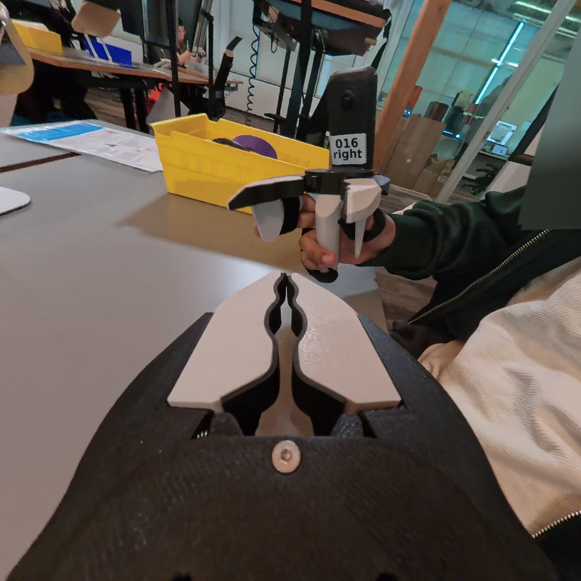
**Need depth of the yellow bin at <220, 170> from the camera. Reply in plain English.**
The camera is 0.389 m from the yellow bin at <220, 170>.

**How far does the surface at <426, 25> lie from the point of view of this shot? Reply in plain English.**
I'd estimate 1.950 m.

**For the log: distance between the surface at <426, 25> and the yellow bin at <220, 170>? Reply in plain English.**
Roughly 2.757 m in a straight line.

**Work out how far the surface at <557, 271> is from the camera's viewpoint. Reply in plain English.**
About 0.264 m.

**Give me the depth of the surface at <222, 365>. Reply in plain English.**
Looks like 0.074 m.

**How far is the surface at <552, 425> away from the surface at <557, 271>? Reply in plain English.**
Roughly 0.171 m in a straight line.

**how far behind the surface at <66, 408>, depth-wise, is the surface at <552, 425>? Reply in plain English.**
The surface at <552, 425> is farther by 0.025 m.

**I'd like to know the distance between the surface at <66, 408> and the surface at <222, 365>. Reply in plain English.**
Close to 0.164 m.

